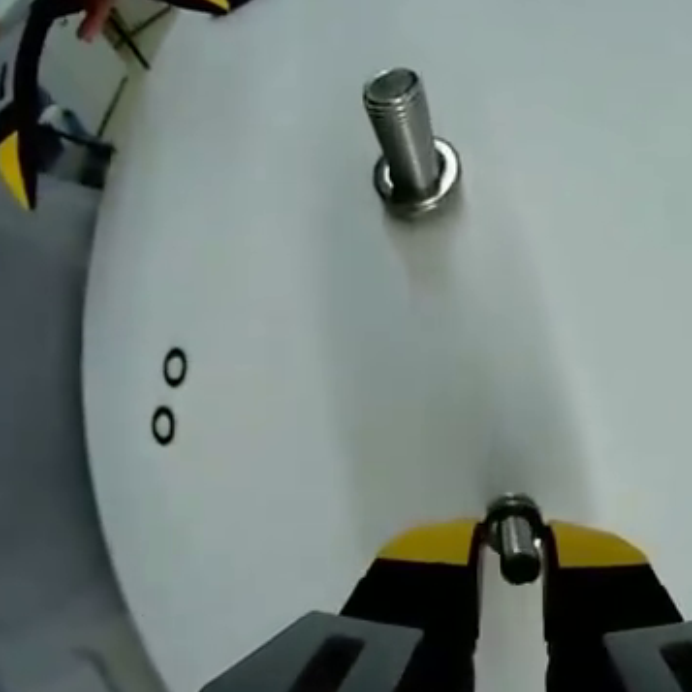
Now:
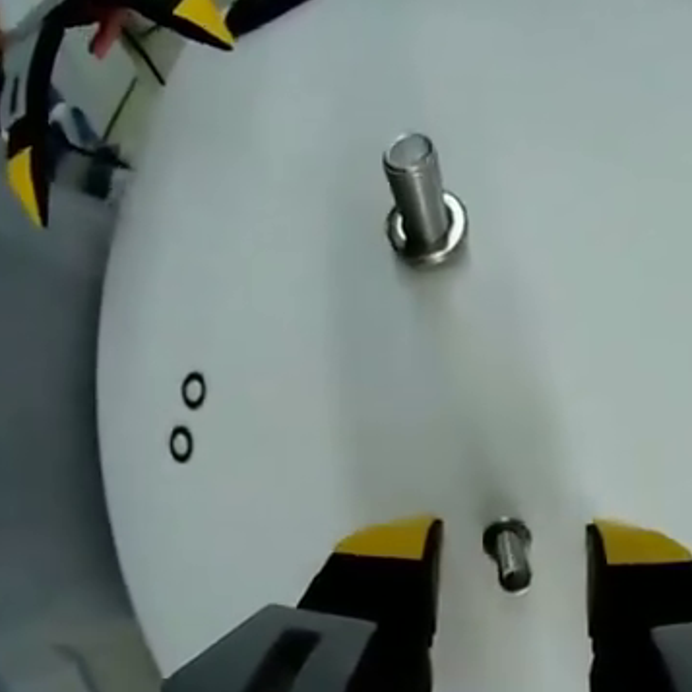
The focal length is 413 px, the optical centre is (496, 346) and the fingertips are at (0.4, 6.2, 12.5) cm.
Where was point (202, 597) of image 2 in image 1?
[196, 592]
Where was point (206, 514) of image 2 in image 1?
[193, 501]
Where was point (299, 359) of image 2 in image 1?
[284, 327]
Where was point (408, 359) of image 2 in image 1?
[399, 318]
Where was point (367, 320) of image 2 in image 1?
[354, 278]
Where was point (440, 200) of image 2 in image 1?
[430, 143]
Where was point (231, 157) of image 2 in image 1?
[218, 127]
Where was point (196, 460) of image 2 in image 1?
[179, 442]
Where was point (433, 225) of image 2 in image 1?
[422, 170]
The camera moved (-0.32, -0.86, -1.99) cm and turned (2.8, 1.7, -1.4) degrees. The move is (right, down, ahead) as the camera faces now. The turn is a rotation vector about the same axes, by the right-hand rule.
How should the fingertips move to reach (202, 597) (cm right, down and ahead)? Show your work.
In image 1: (196, 592)
Lens distortion: too large to triangulate
Depth by eye ≈ 14.3 cm
Right of the camera ≈ -15.4 cm
Down from the camera ≈ 13.1 cm
From the fingertips = (right, down, depth) − fingertips = (-15.4, 13.1, 14.3) − (0.4, 6.2, 12.5) = (-15.8, 6.9, 1.8) cm
Is that point where the fingertips would close? no
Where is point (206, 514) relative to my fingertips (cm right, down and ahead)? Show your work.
In image 1: (193, 501)
Lens distortion: too large to triangulate
Depth by eye ≈ 15.5 cm
Right of the camera ≈ -14.5 cm
Down from the camera ≈ 8.4 cm
From the fingertips = (right, down, depth) − fingertips = (-14.5, 8.4, 15.5) − (0.4, 6.2, 12.5) = (-14.9, 2.2, 3.0) cm
Is that point where the fingertips would close? no
